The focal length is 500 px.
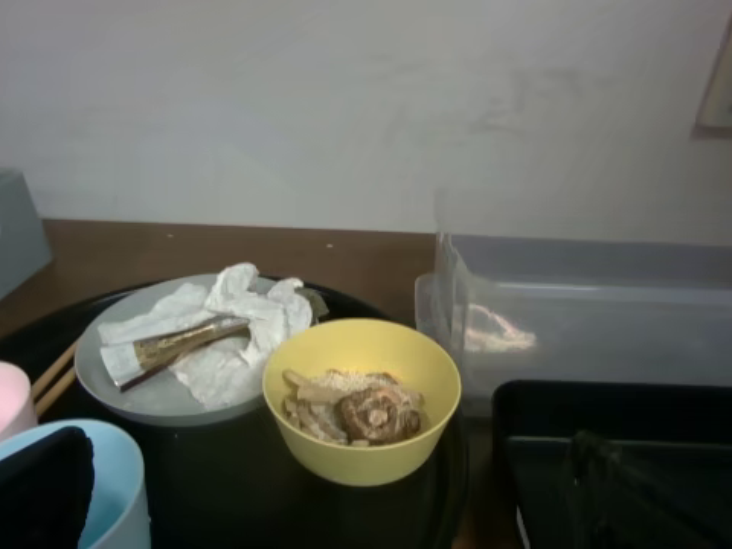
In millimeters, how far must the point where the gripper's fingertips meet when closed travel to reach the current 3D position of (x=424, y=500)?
211

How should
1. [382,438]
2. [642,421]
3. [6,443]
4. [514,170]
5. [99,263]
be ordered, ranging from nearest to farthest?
[6,443] → [382,438] → [642,421] → [99,263] → [514,170]

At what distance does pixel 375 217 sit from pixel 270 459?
38.4 cm

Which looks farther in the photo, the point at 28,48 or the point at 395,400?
the point at 28,48

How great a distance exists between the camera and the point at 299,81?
21.74 inches

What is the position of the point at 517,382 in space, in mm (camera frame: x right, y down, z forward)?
(95, 68, 320)

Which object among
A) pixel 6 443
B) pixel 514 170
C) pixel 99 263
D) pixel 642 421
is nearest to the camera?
pixel 6 443

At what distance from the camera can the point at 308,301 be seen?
1.283 ft

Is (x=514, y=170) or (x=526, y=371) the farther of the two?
(x=514, y=170)

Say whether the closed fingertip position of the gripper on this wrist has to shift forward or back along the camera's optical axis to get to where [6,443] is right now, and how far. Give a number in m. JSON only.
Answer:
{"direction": "forward", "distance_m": 0.104}

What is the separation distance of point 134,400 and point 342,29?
1.386ft

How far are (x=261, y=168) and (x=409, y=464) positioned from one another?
1.417ft

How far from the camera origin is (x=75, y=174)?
0.613 metres

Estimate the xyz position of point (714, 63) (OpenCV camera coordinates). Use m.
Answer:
(0.364, -0.222, 0.545)

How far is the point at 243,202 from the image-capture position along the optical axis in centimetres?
62.4

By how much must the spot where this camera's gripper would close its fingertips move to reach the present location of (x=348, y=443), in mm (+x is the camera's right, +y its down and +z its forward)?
(-3, 65, 198)

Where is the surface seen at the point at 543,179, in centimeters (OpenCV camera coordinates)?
(20.9, -11.3, 60.4)

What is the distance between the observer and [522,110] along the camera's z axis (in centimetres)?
56.6

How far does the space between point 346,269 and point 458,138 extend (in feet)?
0.666

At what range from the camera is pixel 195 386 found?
353 millimetres

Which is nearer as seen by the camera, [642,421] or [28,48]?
[642,421]

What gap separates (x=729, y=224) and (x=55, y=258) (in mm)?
697

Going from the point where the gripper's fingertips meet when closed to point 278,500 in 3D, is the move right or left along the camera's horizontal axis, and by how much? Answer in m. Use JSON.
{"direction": "left", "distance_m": 0.041}

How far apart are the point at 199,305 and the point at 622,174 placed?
0.501 m

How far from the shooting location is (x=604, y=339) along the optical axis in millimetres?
326

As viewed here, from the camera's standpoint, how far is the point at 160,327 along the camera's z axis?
0.408 m

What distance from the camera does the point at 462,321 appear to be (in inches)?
12.67
